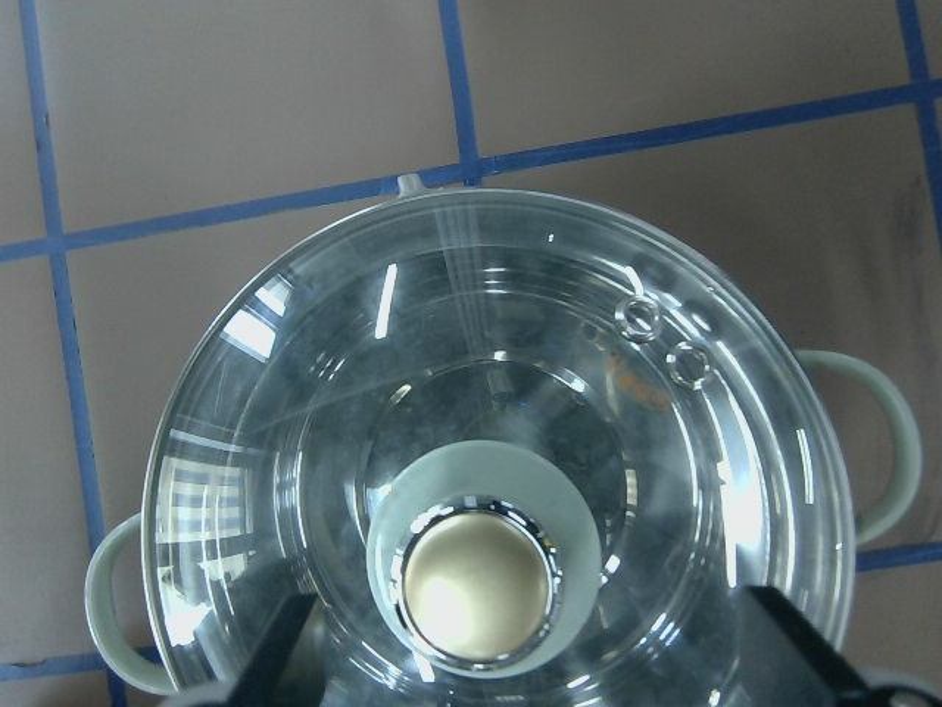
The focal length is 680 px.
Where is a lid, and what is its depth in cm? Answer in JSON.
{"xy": [540, 514], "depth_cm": 18.0}
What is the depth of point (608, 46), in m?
0.367
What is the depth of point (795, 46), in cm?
36.0
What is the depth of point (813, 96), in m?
0.358
